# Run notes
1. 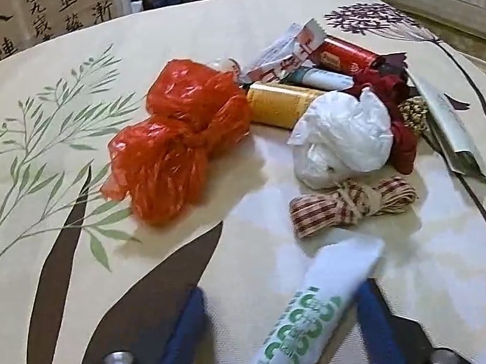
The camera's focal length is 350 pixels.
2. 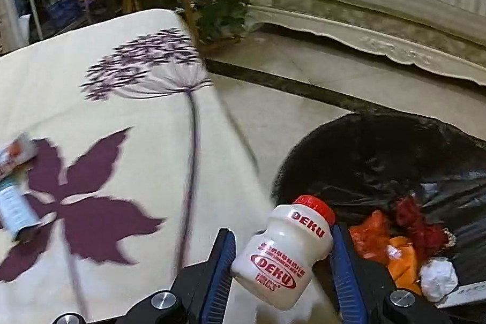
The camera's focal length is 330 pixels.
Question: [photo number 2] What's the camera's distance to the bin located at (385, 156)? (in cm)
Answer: approximately 38.3 cm

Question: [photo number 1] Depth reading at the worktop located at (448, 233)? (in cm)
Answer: approximately 14.3 cm

